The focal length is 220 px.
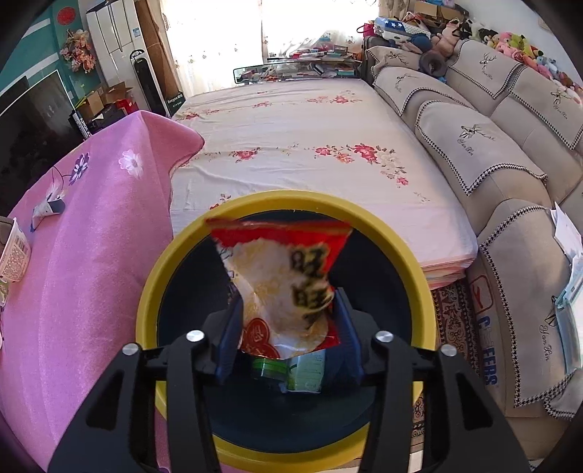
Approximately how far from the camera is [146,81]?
1403 mm

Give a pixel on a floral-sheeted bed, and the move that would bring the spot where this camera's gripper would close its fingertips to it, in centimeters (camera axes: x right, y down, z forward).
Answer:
[310, 146], offset (10.1, -48.9, 89.8)

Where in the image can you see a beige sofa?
(492, 146)

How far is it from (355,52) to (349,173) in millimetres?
1882

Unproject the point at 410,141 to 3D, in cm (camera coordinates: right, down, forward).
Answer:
(67.3, -53.9, 102.9)

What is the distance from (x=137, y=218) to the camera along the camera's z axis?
19.3 cm

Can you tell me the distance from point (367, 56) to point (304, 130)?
4.176 feet

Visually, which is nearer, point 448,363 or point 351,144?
point 448,363

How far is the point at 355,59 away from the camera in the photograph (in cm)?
163.2

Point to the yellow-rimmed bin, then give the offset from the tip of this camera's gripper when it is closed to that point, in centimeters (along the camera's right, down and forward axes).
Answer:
[292,198], offset (0.1, -7.2, 7.1)

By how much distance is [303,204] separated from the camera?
20.1cm

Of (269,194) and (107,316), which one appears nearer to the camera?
(107,316)

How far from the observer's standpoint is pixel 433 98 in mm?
849

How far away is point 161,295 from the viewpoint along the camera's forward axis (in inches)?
6.55

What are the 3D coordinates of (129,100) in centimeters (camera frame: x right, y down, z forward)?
(-153.1, -132.7, 142.2)

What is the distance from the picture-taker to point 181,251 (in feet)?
0.60

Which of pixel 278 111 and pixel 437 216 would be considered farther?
pixel 278 111

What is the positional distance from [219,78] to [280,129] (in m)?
1.62

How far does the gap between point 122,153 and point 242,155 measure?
0.89 metres

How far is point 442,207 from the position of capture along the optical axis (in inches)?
29.72
